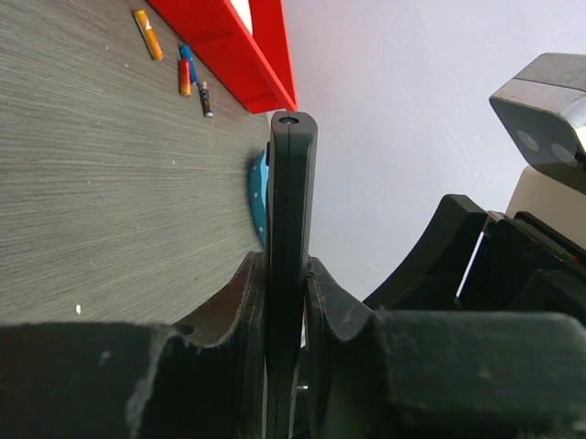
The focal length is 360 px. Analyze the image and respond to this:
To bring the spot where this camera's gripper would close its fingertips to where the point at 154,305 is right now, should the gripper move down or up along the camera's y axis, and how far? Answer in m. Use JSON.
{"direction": "down", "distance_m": 0.048}

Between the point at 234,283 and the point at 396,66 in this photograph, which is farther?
the point at 396,66

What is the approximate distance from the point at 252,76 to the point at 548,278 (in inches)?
17.65

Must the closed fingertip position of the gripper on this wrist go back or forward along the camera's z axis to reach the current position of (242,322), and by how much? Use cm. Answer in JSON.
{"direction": "back", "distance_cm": 7.0}

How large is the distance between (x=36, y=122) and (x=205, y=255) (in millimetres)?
197

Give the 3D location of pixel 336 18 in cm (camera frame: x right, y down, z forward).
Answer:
(8.3, -39.5, 69.4)

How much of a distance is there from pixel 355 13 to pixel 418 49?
5.55 inches

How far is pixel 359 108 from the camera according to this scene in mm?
699

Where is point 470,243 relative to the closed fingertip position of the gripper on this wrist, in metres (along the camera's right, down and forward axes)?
(0.080, -0.009, 0.005)

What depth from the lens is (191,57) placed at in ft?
1.39

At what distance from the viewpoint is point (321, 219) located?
73.3 centimetres

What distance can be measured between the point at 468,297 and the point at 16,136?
247mm

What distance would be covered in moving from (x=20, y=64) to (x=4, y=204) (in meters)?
0.09

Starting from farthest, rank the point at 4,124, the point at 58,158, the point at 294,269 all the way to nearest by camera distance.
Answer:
the point at 58,158 > the point at 4,124 > the point at 294,269

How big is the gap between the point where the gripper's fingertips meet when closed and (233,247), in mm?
303

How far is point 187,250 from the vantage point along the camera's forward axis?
34.1 centimetres

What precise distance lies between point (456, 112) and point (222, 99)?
0.44m

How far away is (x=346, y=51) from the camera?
2.282 ft

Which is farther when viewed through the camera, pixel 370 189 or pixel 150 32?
pixel 370 189

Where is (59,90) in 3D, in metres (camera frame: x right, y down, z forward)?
(-0.152, -0.085, 0.230)

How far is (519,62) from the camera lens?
63.6 cm

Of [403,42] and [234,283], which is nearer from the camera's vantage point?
[234,283]

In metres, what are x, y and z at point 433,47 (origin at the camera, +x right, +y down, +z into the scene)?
(0.260, -0.325, 0.663)

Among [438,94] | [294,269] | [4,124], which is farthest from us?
[438,94]

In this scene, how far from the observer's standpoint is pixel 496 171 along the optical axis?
661 mm

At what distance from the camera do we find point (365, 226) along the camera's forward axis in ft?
2.36

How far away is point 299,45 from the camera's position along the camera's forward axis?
713 millimetres
